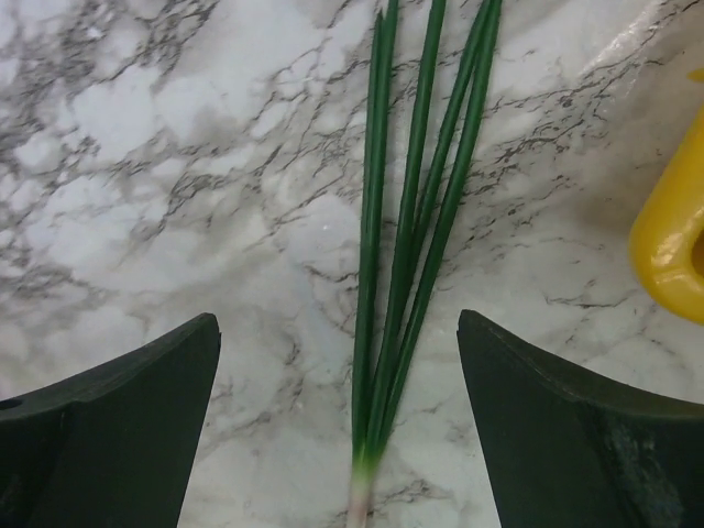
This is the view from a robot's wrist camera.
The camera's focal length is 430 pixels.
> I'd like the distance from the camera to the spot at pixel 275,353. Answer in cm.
23.7
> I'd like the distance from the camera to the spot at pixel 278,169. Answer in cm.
20.7
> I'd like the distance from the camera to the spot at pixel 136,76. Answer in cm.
21.9
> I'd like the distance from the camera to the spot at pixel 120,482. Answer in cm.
8.6
